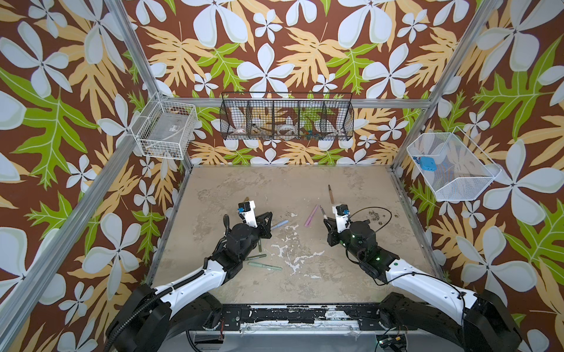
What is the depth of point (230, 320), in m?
0.750
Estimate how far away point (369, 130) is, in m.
1.095
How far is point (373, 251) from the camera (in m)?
0.638
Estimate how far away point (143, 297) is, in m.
0.433
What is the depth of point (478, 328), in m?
0.403
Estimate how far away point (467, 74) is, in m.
0.790
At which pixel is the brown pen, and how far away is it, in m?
(331, 195), 1.096 m
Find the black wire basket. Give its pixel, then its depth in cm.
(274, 116), 98.4 cm
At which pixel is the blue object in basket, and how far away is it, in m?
(426, 163), 0.875 m
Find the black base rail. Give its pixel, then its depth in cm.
(366, 316), 75.9 cm
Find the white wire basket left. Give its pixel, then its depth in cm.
(166, 129), 87.7 cm
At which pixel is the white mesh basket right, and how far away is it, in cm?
(456, 170), 82.2 cm
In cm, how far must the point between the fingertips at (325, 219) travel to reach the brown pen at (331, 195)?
29.8
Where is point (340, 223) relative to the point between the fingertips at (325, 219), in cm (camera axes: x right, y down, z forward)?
2.8, -0.1, -10.7
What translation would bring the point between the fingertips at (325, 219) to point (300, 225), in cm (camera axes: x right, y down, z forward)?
-7.8, 5.0, 16.5
